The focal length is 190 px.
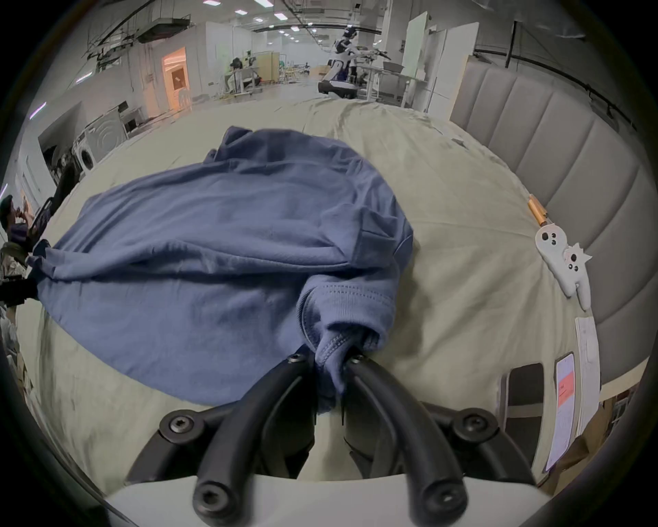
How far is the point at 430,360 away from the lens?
120mm

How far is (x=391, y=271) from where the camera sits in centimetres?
13.2

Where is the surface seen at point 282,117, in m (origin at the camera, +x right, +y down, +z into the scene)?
(-0.119, -0.369, 0.392)

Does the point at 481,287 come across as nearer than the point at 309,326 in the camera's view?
No

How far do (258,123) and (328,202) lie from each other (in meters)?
0.369

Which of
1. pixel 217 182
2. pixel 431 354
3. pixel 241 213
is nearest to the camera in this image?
pixel 431 354

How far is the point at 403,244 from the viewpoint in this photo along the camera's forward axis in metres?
0.147

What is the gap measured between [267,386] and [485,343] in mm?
175

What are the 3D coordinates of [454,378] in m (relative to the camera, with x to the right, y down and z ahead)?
(0.096, 0.088, 0.112)

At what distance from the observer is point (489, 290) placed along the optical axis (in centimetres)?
15.5

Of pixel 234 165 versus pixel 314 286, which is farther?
pixel 234 165

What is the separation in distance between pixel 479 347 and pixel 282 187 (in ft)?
0.820

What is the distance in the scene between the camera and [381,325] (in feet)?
0.323

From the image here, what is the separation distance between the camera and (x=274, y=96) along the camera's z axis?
9.970 ft

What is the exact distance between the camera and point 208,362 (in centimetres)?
10.8

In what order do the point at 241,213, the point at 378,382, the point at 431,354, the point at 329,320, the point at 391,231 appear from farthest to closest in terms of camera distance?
the point at 241,213 → the point at 391,231 → the point at 431,354 → the point at 329,320 → the point at 378,382

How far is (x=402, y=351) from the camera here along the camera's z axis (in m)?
0.124

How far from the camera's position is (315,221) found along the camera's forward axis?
170mm

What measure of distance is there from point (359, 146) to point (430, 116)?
0.647 meters

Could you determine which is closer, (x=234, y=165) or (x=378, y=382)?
(x=378, y=382)

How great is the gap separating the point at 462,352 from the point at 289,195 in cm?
21.9

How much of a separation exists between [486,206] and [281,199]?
12.02 inches

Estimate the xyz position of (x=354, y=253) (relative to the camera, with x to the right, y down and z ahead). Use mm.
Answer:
(16, -7, 122)
